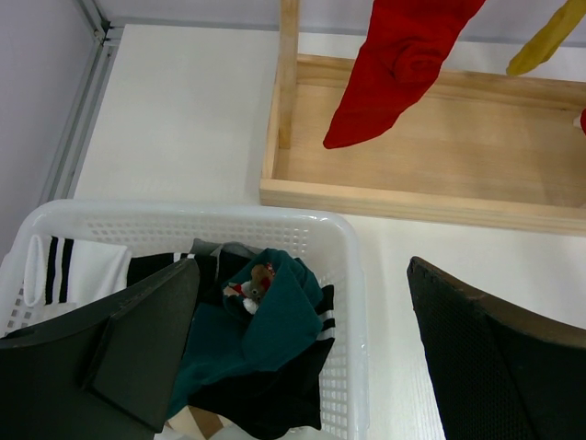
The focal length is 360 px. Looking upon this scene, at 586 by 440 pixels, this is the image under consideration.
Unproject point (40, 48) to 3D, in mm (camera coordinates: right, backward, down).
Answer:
(-372, -527, -252)

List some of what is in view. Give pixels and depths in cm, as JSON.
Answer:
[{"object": "white perforated plastic basket", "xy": [348, 275], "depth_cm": 35.6}, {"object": "dark teal-green sock", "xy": [274, 312], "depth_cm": 33.2}]

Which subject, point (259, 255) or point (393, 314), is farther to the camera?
point (393, 314)

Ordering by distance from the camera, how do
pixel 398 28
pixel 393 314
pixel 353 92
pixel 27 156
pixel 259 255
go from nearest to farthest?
1. pixel 398 28
2. pixel 353 92
3. pixel 259 255
4. pixel 393 314
5. pixel 27 156

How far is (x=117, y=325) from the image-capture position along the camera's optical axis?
8.9 centimetres

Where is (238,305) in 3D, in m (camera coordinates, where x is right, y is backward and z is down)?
(-0.055, -0.365, 0.086)

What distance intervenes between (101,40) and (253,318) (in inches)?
23.80

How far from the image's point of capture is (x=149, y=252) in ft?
1.400

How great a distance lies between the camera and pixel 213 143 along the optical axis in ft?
1.759

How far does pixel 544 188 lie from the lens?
0.517 m

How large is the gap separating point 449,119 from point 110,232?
508mm

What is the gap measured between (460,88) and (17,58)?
2.106ft

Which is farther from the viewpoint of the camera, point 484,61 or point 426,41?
point 484,61

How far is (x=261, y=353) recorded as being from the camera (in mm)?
341

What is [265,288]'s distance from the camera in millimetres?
374

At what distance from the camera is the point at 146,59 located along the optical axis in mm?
599

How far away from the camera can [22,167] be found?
0.505 metres

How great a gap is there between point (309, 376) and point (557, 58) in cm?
69.1
